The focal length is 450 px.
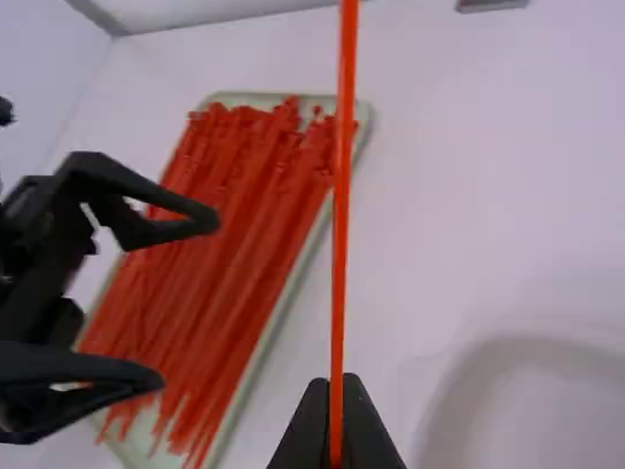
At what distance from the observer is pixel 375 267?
333 mm

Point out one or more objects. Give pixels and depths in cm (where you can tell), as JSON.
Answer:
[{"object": "tray", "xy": [265, 101], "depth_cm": 49.1}, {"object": "tie", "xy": [342, 172]}]

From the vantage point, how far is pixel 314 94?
17.25 inches

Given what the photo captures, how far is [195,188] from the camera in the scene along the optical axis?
19.38 inches

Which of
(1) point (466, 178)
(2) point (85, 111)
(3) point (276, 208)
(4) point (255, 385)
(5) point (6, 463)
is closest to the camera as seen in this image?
(1) point (466, 178)

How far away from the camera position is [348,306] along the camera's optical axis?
0.333 meters

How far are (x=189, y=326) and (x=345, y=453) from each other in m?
0.371

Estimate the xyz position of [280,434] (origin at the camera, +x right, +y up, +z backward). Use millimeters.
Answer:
(-23, -144, -325)

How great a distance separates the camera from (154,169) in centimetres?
58.1

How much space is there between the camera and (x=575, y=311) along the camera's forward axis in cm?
24.5

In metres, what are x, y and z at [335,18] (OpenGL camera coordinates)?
(0.025, 0.234, -0.487)

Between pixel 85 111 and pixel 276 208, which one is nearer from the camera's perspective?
pixel 276 208

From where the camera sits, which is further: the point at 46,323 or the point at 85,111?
the point at 85,111

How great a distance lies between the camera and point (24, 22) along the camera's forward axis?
29.77 inches

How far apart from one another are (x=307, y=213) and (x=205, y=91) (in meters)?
0.295

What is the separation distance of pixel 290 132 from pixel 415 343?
23.9 cm

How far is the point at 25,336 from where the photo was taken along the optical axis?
228 millimetres

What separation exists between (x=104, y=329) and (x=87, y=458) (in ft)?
0.409
